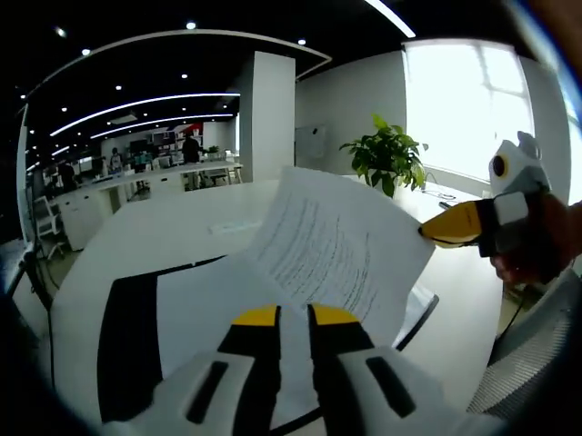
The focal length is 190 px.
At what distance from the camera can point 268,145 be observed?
2.780 meters

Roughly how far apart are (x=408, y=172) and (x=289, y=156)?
2.536 m

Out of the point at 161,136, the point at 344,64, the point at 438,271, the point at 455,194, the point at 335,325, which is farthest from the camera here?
the point at 161,136

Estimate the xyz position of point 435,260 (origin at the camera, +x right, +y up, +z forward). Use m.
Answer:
(0.312, -0.093, 0.331)

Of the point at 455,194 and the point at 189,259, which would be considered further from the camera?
the point at 455,194

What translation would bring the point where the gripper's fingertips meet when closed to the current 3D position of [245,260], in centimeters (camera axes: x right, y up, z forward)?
(-8.9, -1.8, 21.6)

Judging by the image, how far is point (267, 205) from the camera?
26.71 inches

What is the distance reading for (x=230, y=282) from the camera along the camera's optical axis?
27.6cm

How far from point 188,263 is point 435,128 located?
2.624 metres

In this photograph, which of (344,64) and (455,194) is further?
(344,64)

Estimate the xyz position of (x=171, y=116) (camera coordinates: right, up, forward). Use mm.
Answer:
(-4107, 3407, 4816)

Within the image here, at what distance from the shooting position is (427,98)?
1607 millimetres

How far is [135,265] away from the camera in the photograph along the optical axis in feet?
0.960

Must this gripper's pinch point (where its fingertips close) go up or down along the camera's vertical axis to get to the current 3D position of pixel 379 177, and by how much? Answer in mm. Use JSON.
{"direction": "up", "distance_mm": 227}

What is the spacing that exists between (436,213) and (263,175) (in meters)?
2.575

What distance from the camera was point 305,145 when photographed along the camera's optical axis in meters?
3.464

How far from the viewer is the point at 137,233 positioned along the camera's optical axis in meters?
0.427

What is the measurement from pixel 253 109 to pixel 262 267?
277.0cm

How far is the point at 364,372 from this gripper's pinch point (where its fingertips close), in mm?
74

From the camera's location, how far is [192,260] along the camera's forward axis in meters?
0.339

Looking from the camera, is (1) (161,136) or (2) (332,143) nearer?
(2) (332,143)

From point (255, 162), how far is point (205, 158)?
215.9 cm

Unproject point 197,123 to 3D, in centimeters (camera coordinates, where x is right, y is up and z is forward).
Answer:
(-334.8, 331.9, 550.9)

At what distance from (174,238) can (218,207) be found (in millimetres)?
253

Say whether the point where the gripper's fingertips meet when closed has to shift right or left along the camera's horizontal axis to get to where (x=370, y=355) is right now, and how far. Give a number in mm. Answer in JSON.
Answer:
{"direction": "right", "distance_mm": 25}

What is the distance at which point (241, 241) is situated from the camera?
42.3 cm

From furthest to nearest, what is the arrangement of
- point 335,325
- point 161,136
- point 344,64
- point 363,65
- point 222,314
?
point 161,136
point 344,64
point 363,65
point 222,314
point 335,325
